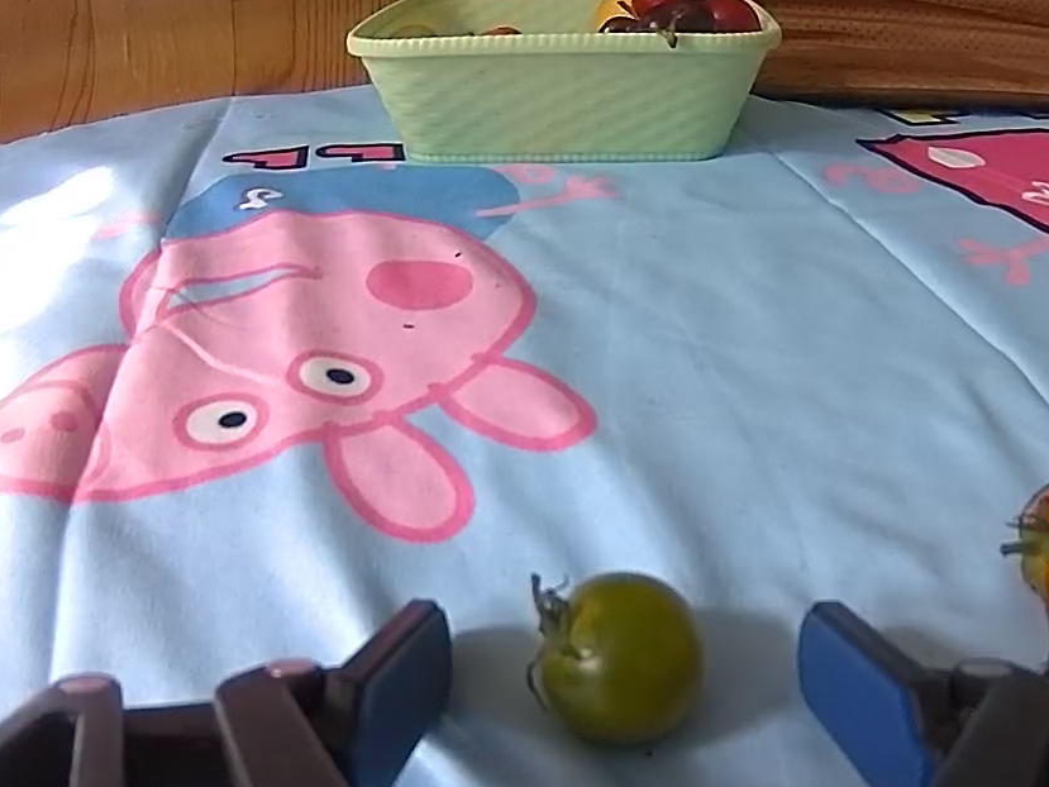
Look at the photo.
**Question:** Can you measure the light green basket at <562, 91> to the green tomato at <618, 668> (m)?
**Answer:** 0.258

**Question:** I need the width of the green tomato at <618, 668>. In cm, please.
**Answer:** 2.6

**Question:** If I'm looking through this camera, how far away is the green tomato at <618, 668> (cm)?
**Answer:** 13.9

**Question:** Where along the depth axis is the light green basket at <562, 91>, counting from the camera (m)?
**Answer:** 0.341

